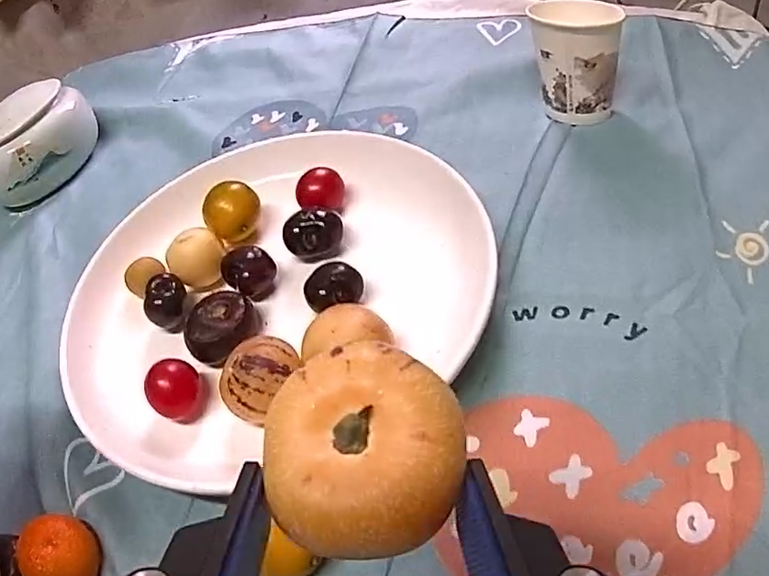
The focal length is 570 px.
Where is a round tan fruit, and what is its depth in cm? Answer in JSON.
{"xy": [362, 437], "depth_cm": 10.5}
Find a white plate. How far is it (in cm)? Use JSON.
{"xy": [417, 229], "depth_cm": 32.6}
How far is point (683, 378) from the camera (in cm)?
24.2
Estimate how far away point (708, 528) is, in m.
0.202
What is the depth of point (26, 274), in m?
0.398
